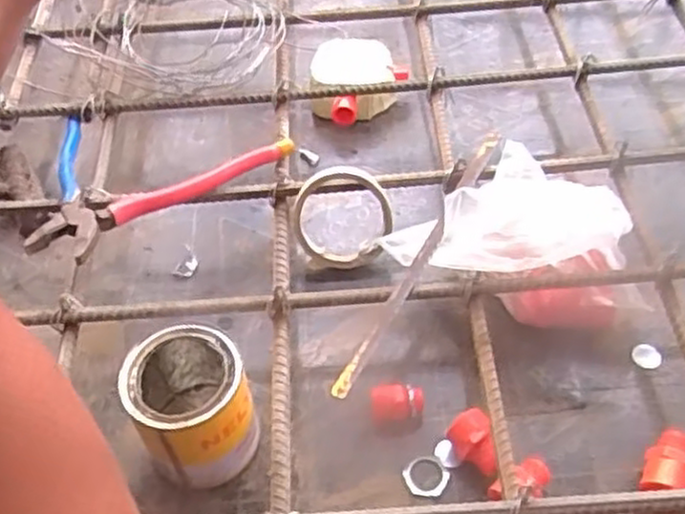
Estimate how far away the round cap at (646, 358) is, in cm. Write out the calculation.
Edge pixels: (630, 357), (662, 357)
True size ≈ 2.6 cm
Size in pixels = 662 − 630 = 32 px
Focal length ≈ 750 px
Distance = focal length × true size / size in pixels = 750 × 2.6 / 32 = 60.9 cm
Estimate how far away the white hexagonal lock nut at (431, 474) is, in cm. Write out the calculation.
Edge pixels: (401, 476), (450, 476)
True size ≈ 3.6 cm
Size in pixels = 450 − 401 = 49 px
Distance = focal length × true size / size in pixels = 750 × 3.6 / 49 = 55.1 cm
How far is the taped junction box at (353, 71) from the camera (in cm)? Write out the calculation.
Edge pixels: (310, 79), (408, 79)
True size ≈ 10.9 cm
Size in pixels = 408 − 310 = 98 px
Distance = focal length × true size / size in pixels = 750 × 10.9 / 98 = 83.4 cm
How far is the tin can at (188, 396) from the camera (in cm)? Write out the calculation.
Edge pixels: (194, 324), (194, 488)
True size ≈ 12.0 cm
Size in pixels = 488 − 324 = 164 px
Distance = focal length × true size / size in pixels = 750 × 12.0 / 164 = 54.9 cm
